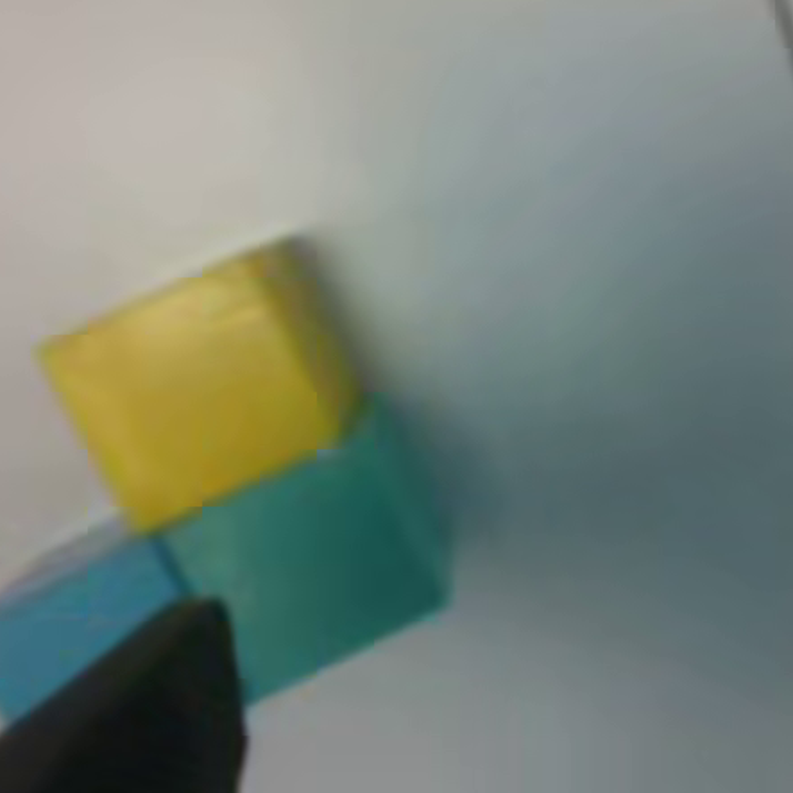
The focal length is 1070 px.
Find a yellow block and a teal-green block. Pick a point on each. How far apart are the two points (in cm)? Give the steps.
Yellow block: at (217, 380), depth ≈ 19.3 cm
Teal-green block: at (324, 555), depth ≈ 20.0 cm
Offset in the image plane ≈ 3.7 cm
Depth offset = 20.0 − 19.3 = 0.7 cm
Total distance = √(offset in the image plane² + depth offset²) = √(3.7² + 0.7²) = 3.8 cm
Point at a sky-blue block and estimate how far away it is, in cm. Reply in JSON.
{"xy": [86, 595], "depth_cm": 19.6}
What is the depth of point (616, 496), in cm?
24.3
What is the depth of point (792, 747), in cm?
25.9
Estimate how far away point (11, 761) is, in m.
0.085
